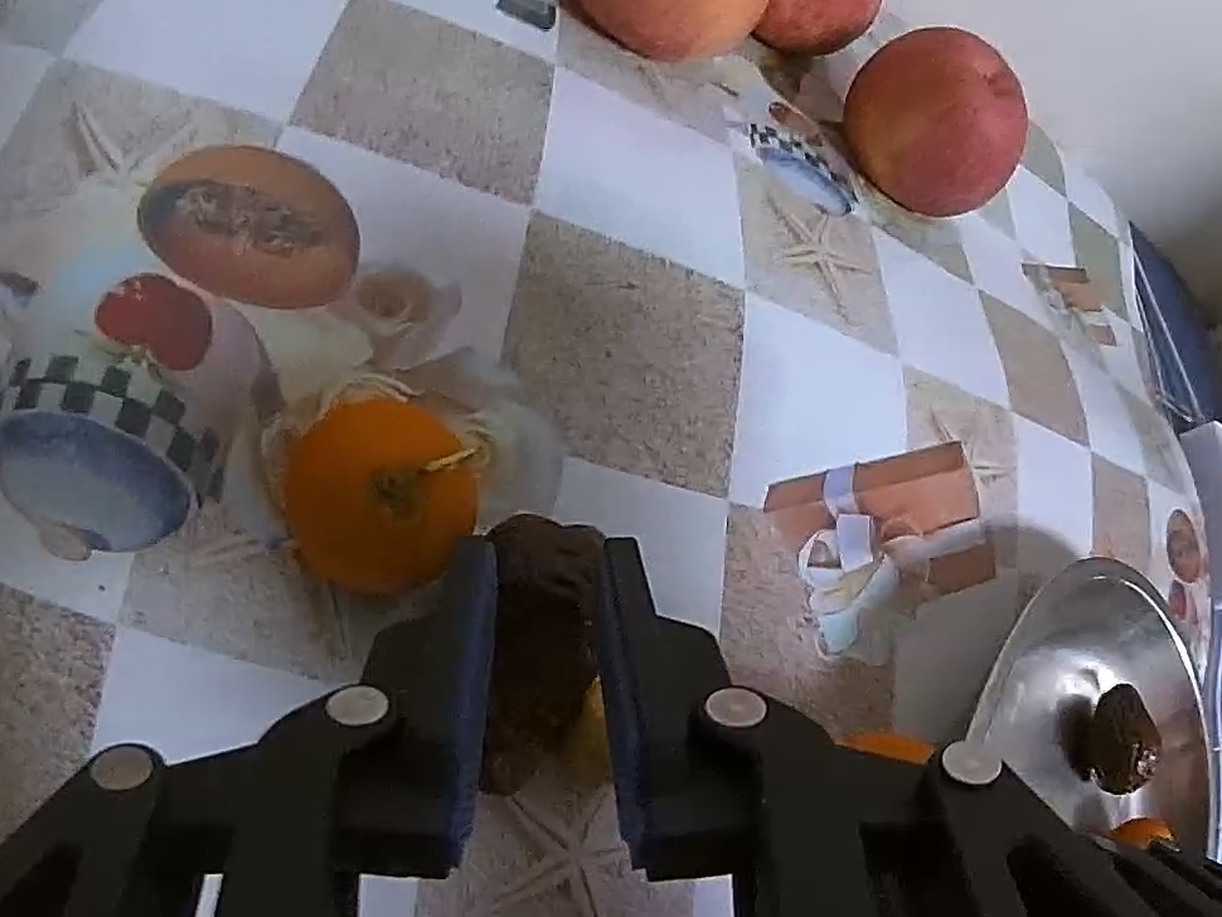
Is less or more of the small orange at (378, 483) found on the photo's left half than on its right half?
more

Which way do you tap the dark brown fruit at (1120, 727), right or left in this view, to close the gap between it and the small orange at (378, 483)?
left

To set a sponge in the opposite half of the image from the part of the bowl at (1091, 631), should the robot put it in the right or left half?
left

With image rows numbered from the top starting at zero, is the row number of the dark brown fruit at (1120, 727) larger than that of the small orange at (378, 483)?
yes

